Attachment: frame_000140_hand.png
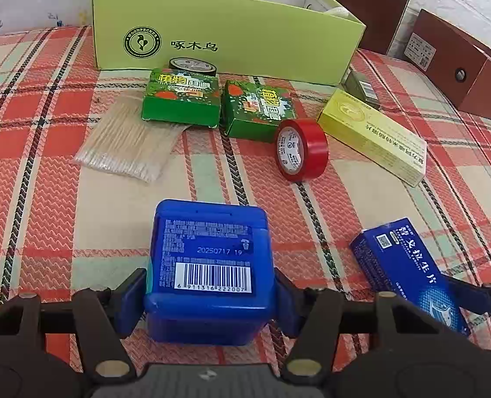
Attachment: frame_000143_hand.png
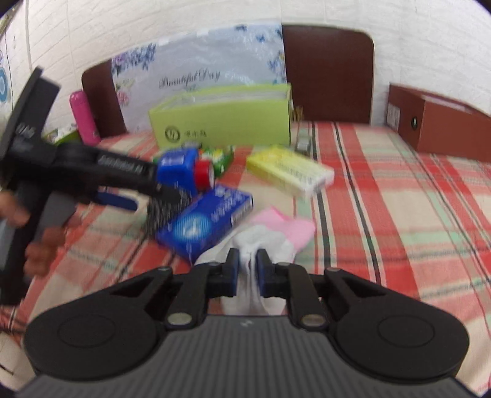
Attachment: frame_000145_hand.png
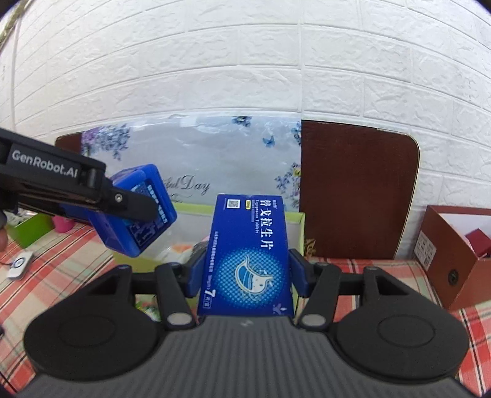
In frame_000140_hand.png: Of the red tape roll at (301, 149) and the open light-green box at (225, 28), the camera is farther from the open light-green box.
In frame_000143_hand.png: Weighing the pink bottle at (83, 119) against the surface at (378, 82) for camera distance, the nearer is the surface at (378, 82).
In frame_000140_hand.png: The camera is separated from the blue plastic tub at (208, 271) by 12.4 cm.
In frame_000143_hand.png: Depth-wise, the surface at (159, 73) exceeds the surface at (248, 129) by 10.6 cm.
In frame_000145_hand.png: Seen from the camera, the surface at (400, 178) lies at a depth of 31.9 cm.
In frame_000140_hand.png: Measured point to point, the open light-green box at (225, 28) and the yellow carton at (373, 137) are 17.3 cm apart.
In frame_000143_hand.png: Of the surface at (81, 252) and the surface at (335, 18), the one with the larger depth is the surface at (335, 18).
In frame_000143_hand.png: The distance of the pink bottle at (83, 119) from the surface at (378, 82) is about 84.5 cm.
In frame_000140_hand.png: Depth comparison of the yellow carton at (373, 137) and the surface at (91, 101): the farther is the yellow carton at (373, 137).
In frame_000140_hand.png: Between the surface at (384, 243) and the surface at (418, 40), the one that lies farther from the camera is the surface at (418, 40).
